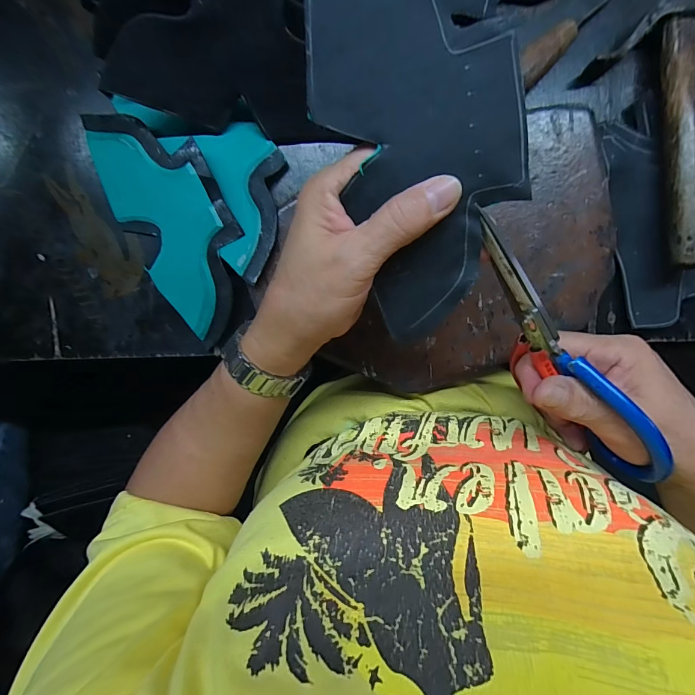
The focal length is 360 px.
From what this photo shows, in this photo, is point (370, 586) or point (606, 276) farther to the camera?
point (606, 276)

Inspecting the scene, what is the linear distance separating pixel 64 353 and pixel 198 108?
22.4cm

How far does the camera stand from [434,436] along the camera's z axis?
245 mm

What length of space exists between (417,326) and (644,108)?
258mm

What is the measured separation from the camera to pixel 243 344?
21.3 cm

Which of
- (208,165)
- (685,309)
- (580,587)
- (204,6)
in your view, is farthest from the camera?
(685,309)

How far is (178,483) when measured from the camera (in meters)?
0.248

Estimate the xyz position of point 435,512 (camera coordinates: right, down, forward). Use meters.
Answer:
(0.043, 0.081, 0.177)

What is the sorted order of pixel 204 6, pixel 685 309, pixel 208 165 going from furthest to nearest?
pixel 685 309, pixel 208 165, pixel 204 6

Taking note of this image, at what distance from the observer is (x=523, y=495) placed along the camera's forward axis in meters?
0.186

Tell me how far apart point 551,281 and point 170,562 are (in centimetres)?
31.7

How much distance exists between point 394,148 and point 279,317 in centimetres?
9.8

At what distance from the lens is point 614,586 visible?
150 mm

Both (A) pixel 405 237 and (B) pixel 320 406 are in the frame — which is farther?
(B) pixel 320 406

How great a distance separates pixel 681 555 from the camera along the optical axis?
0.528ft

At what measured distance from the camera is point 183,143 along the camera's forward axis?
258 millimetres

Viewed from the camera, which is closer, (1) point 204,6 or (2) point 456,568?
(2) point 456,568

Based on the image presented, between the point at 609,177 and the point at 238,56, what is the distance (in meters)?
0.277

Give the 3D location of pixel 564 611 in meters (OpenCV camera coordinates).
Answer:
(0.085, 0.103, 0.140)

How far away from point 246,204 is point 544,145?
0.219 meters

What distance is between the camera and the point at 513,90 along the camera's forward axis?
15.8 centimetres

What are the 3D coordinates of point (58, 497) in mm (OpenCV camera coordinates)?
(-371, 192, 462)

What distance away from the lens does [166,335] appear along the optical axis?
0.296 metres
